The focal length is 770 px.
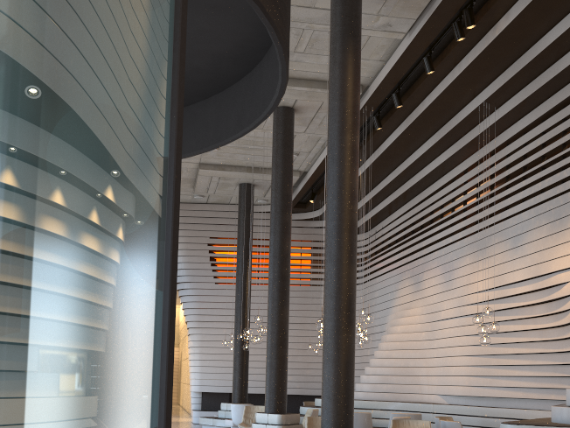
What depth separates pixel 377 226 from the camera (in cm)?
2031

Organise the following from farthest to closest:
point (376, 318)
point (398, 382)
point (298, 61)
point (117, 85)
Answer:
point (376, 318)
point (398, 382)
point (298, 61)
point (117, 85)

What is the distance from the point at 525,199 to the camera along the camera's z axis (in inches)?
472

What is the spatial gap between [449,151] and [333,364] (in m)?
6.86

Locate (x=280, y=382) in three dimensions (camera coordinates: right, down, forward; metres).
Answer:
(-0.08, 2.81, 12.74)

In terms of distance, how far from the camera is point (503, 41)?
34.5 ft

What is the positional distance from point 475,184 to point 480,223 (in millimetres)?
919

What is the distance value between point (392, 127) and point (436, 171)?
1.50m

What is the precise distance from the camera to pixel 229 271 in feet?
75.2

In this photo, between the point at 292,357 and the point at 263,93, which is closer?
the point at 263,93

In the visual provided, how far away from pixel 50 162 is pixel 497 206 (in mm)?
11700

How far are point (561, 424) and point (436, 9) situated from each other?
5.50 meters

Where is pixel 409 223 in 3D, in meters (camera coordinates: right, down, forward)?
(2.81, 0.23, 17.54)

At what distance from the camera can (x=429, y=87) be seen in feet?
41.2

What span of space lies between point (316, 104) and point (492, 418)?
6172 millimetres

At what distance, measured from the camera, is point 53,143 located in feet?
5.94

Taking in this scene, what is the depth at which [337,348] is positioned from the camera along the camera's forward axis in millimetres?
8567

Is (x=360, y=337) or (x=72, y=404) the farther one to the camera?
(x=360, y=337)

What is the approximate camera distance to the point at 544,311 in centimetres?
1138

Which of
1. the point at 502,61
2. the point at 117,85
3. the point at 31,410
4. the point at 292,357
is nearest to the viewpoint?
the point at 31,410

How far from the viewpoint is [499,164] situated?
13.1 metres

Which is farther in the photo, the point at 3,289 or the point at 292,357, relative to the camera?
the point at 292,357

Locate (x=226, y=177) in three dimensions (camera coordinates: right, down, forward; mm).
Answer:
(-1369, -842, 18446)
